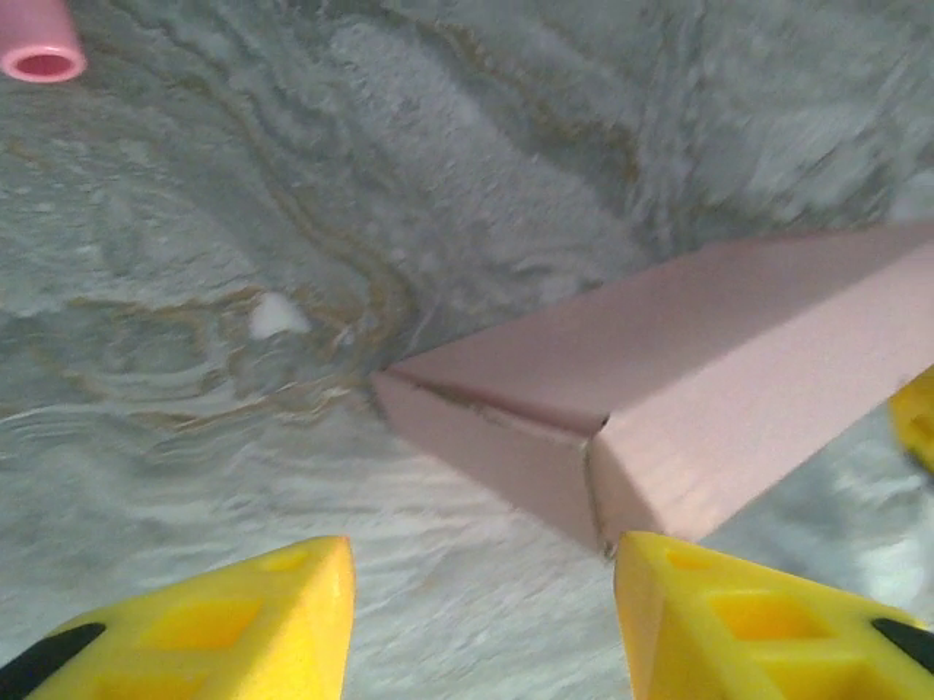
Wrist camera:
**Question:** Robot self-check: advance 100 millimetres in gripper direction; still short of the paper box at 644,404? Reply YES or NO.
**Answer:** NO

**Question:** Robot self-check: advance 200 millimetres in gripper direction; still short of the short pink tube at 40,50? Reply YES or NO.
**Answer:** NO

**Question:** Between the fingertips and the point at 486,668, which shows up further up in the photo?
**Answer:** the fingertips

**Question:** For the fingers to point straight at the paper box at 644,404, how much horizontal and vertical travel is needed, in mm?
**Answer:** 36 millimetres right / 5 millimetres up

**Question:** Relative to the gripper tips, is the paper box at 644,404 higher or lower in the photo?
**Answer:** higher

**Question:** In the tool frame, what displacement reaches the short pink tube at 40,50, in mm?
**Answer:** 129 millimetres left / 79 millimetres up / 116 millimetres forward

